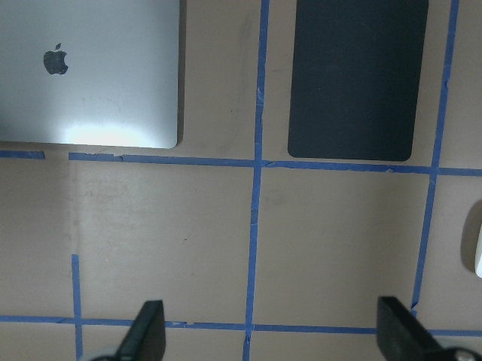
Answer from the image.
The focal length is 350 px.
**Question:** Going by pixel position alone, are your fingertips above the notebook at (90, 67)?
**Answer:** no

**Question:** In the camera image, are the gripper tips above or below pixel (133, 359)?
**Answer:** above

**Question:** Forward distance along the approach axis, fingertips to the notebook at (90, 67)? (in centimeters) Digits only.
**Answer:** 29.4

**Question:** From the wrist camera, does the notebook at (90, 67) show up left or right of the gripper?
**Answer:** left

